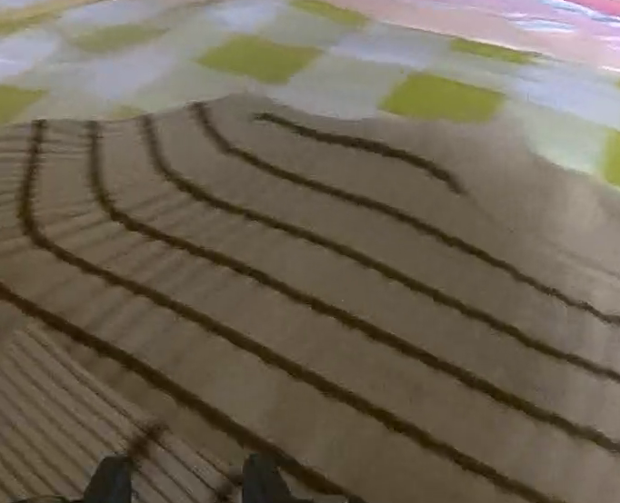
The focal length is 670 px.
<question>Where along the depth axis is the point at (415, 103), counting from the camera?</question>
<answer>Approximately 34.7 cm</answer>
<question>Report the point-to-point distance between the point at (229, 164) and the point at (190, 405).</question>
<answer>Approximately 11.9 cm</answer>
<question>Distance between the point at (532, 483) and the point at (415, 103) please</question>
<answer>Approximately 22.0 cm</answer>
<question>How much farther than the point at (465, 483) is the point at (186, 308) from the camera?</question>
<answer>Approximately 4.5 cm</answer>
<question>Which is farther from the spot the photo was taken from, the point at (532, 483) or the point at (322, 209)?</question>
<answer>The point at (322, 209)</answer>
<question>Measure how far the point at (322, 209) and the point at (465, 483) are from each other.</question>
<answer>Approximately 12.2 cm</answer>
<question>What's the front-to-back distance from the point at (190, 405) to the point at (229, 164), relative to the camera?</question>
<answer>Approximately 8.6 cm</answer>
